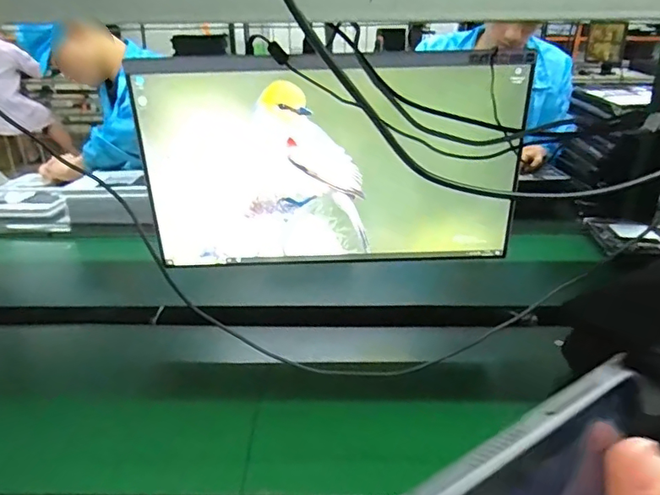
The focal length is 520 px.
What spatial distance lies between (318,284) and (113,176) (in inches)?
23.58

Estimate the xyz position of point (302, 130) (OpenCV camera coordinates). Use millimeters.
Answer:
(-34, -147, 648)

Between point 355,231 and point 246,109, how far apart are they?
21.7 centimetres

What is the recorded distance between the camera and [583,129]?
1094mm

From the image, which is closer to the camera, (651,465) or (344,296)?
(651,465)

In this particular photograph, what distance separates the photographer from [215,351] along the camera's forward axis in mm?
700

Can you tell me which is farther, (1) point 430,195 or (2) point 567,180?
(2) point 567,180

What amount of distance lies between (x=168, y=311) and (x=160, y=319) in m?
0.04

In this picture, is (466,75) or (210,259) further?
(210,259)

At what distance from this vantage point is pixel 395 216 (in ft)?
2.30

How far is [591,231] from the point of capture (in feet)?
3.37

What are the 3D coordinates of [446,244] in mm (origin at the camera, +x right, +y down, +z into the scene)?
(163, -4, 718)

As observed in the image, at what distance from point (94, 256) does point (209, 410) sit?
1.790 ft

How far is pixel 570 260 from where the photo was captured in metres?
1.02

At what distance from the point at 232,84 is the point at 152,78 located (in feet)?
0.32

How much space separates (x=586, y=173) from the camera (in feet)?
3.62

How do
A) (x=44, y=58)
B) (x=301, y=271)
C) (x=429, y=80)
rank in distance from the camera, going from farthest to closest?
(x=44, y=58) > (x=301, y=271) > (x=429, y=80)

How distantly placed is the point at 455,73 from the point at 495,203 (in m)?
0.19

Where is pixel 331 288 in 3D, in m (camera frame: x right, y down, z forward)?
(0.003, 0.084, 1.054)

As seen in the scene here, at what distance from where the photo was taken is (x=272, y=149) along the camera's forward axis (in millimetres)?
659

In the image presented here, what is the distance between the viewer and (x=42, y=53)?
1.39 m

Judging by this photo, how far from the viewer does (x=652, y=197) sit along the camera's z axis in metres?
1.00

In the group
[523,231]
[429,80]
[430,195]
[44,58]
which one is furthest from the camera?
[44,58]
